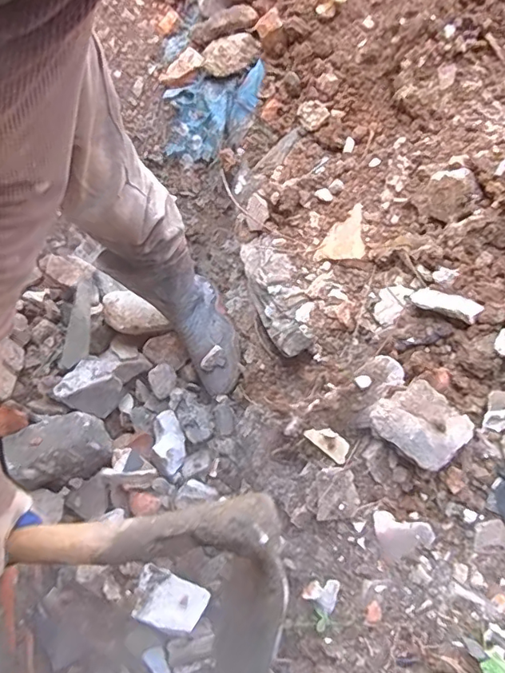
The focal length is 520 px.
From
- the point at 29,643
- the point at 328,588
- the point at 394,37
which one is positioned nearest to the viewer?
the point at 328,588

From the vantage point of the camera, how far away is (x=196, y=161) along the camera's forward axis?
1.055 m

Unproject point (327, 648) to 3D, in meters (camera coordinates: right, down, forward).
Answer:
(0.098, 0.408, 0.673)

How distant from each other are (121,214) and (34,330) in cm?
52.2

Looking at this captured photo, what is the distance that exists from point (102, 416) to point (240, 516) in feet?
1.942

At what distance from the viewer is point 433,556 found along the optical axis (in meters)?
0.695

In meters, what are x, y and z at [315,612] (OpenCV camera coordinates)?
(0.086, 0.377, 0.704)

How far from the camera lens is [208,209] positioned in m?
1.098

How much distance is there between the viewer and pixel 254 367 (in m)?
0.960

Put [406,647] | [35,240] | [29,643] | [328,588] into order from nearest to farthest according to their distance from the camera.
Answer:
[35,240] < [406,647] < [328,588] < [29,643]

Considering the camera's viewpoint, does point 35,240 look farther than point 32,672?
No

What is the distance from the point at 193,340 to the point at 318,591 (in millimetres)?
510

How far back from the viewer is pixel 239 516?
1.793 feet

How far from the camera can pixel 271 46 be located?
37.90 inches

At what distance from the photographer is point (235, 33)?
3.267 ft

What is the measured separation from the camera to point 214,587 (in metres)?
0.886

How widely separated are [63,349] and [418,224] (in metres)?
0.733

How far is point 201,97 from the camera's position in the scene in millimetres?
1014

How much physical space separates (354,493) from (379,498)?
0.117ft

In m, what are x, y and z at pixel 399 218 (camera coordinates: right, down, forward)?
(0.236, -0.190, 0.829)

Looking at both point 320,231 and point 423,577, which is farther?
point 320,231

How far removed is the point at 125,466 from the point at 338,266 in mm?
532
